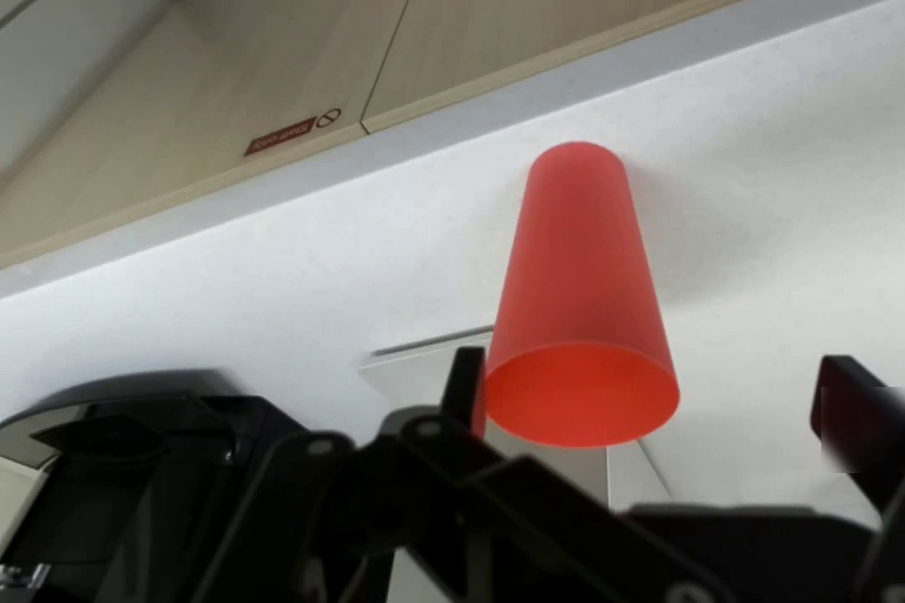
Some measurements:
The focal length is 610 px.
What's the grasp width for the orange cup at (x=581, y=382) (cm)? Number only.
6.8

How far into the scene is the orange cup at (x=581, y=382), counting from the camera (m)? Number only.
0.280

